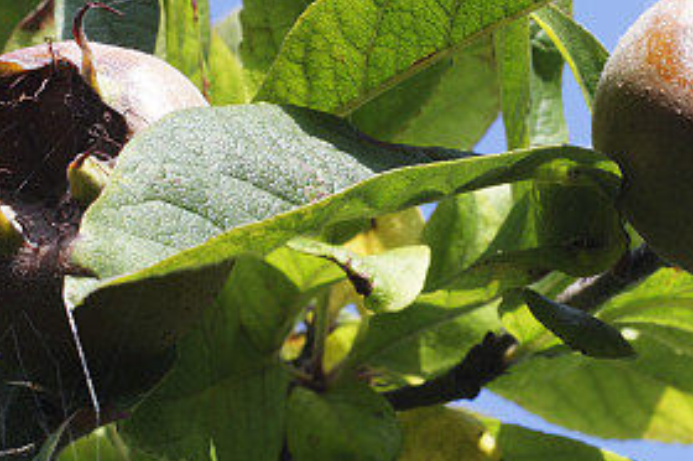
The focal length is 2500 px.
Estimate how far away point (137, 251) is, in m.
0.26
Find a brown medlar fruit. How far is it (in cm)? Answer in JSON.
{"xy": [38, 201], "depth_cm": 29.4}
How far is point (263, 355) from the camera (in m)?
0.32
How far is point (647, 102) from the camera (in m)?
0.29
